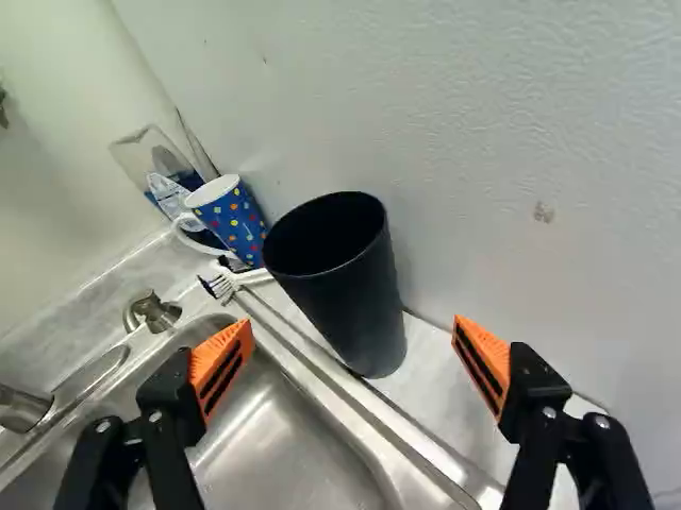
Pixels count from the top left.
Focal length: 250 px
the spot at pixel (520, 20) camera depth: 8.9 centimeters
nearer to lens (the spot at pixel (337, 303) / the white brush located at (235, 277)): the spot at pixel (337, 303)
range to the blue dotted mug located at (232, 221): 37.1 centimeters
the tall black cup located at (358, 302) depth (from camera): 15.9 centimeters
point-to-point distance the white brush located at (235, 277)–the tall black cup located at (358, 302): 29.4 centimeters
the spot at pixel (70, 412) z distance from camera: 32.5 centimeters
